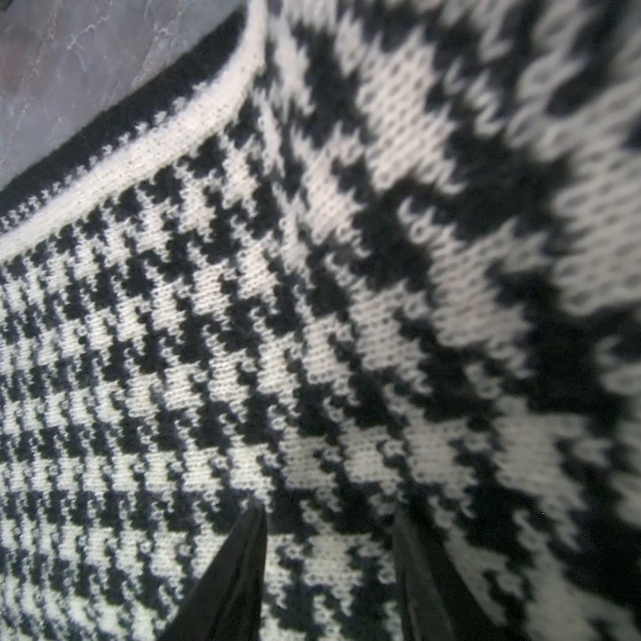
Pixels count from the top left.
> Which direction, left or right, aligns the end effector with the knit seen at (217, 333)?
Left, that's it.
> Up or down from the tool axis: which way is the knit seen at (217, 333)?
Go up.
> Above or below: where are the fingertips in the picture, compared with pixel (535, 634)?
The fingertips appear above pixel (535, 634) in the picture.
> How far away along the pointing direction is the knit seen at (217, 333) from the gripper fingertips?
3.8 cm along the approach axis.
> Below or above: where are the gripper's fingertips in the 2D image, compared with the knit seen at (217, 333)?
In the 2D image, the gripper's fingertips are below the knit seen at (217, 333).
